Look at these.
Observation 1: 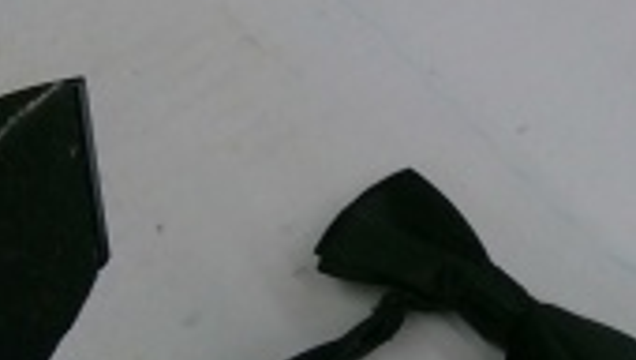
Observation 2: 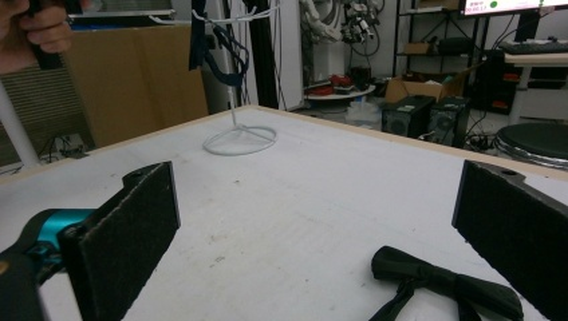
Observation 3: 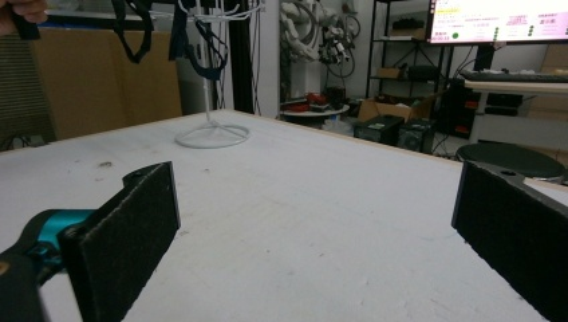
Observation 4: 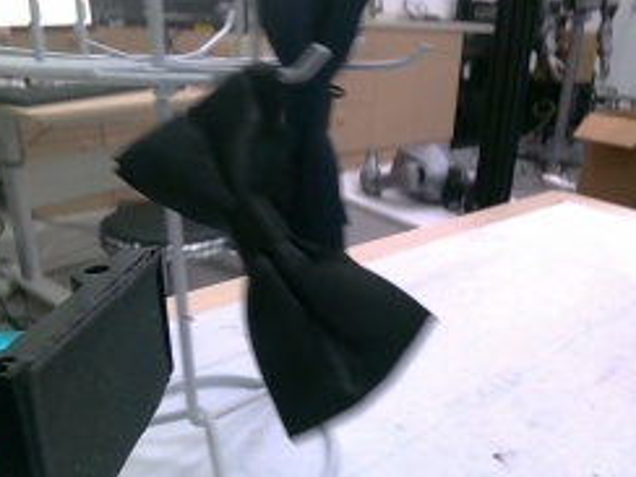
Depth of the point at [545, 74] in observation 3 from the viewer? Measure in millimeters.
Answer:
1282mm
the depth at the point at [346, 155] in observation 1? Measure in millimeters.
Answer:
265mm
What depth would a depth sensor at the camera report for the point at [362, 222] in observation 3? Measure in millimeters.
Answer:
283mm
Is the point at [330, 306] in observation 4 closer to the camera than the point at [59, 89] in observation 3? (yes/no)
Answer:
yes
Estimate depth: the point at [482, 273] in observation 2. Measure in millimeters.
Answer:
229mm
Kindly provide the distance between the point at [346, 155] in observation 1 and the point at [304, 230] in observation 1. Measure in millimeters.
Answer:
30mm
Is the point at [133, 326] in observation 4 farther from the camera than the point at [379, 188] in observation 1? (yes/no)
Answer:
no
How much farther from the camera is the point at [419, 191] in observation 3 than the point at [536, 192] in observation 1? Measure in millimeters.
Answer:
86mm
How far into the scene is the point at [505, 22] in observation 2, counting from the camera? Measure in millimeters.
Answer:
2388mm
